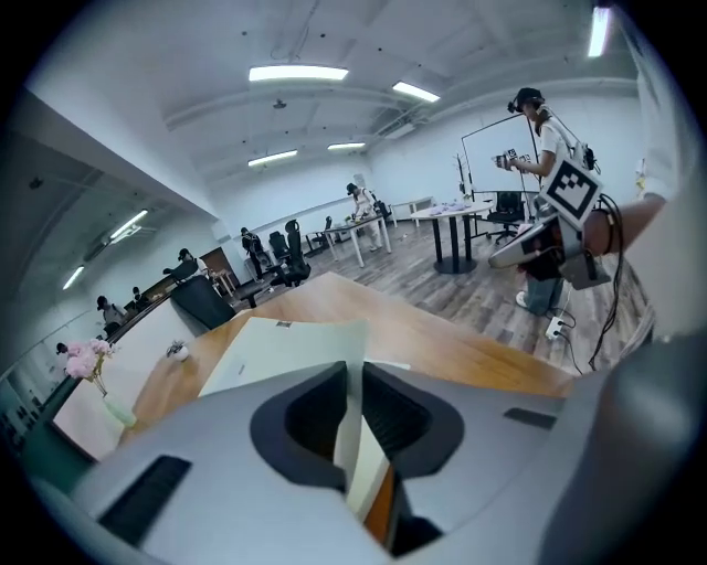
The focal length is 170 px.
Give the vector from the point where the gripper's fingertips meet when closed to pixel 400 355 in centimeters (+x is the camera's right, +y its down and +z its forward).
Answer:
(8.3, 8.8, 18.1)

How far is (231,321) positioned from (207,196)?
4.499m

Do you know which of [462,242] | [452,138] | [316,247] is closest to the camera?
[462,242]

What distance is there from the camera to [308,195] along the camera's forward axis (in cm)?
496.7

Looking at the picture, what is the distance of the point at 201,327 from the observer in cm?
99.2

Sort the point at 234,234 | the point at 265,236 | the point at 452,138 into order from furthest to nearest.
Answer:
1. the point at 265,236
2. the point at 234,234
3. the point at 452,138

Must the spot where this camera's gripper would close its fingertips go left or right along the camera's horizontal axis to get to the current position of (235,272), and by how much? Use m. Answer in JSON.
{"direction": "left", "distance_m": 3.402}

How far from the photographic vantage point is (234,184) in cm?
373.6

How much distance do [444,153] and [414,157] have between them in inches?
40.02

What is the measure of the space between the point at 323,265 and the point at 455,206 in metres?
2.973

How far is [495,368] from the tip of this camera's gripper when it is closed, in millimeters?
254

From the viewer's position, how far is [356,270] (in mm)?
2916

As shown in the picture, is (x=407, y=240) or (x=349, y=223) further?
(x=407, y=240)

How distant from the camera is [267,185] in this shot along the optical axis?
166.66 inches

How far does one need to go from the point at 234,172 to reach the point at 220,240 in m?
1.943

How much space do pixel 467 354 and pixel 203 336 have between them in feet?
3.072

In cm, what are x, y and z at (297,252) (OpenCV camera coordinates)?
(-74.9, -40.0, 219.9)

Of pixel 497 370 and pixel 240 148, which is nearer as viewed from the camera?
pixel 497 370

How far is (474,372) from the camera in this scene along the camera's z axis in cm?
20.9

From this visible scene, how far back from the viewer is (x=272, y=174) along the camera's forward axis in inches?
165.77

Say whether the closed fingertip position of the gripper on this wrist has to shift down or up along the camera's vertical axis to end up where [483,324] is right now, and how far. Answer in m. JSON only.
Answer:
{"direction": "down", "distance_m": 0.285}

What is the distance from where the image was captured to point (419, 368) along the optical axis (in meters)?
0.255

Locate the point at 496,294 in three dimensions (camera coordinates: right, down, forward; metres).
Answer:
(1.358, 0.122, 1.276)

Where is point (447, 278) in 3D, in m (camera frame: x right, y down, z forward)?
(1.121, -0.030, 1.793)

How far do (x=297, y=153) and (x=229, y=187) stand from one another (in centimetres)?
223.9

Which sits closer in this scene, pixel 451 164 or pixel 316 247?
pixel 451 164

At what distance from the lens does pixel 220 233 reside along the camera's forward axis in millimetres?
3810
